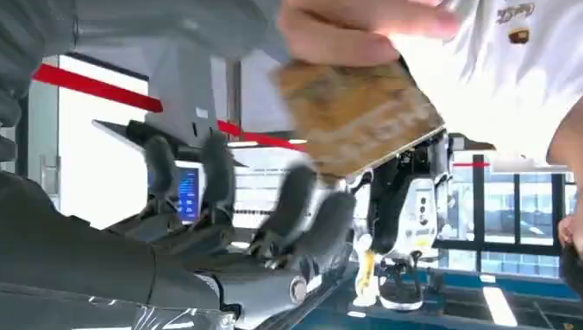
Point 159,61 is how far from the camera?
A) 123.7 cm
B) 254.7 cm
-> A
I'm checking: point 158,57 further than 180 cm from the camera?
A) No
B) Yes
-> A
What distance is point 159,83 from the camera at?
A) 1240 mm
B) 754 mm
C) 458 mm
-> A
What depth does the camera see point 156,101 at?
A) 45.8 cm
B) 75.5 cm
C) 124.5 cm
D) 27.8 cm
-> C
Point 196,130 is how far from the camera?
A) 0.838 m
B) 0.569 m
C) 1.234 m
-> C
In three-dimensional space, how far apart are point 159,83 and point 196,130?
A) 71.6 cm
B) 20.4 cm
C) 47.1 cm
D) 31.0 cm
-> B
